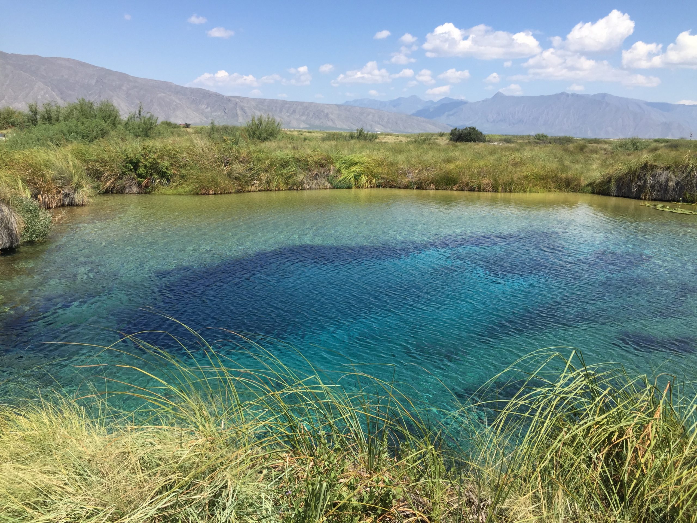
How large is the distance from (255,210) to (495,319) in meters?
10.4

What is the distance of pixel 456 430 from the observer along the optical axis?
378 cm

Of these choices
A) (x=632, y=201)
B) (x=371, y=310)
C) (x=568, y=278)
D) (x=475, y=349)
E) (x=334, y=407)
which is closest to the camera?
(x=334, y=407)

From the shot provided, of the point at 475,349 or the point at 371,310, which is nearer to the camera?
the point at 475,349

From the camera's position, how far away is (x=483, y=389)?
178 inches

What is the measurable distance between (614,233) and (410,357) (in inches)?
369

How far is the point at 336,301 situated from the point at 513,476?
4471 millimetres

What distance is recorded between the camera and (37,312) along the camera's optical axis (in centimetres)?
613

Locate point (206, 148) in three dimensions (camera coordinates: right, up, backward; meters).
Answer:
(-6.21, 4.95, -18.52)

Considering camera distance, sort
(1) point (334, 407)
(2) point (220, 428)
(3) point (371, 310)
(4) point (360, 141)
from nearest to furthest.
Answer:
1. (2) point (220, 428)
2. (1) point (334, 407)
3. (3) point (371, 310)
4. (4) point (360, 141)

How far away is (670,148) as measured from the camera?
25.5 meters

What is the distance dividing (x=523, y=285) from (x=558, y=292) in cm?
58

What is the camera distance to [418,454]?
288cm

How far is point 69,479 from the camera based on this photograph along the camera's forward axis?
7.41 feet

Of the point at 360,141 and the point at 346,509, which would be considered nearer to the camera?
the point at 346,509

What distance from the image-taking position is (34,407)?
3.46 m

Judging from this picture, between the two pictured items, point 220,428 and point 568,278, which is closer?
point 220,428

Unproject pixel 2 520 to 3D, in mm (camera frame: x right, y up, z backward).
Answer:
(-1614, -1209, -1978)

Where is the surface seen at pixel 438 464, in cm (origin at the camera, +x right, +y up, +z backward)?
(52, -117, -244)

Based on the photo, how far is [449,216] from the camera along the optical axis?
13867 mm

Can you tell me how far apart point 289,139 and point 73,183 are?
41.9 feet

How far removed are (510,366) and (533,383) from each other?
2.14m

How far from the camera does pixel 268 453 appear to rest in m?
2.36
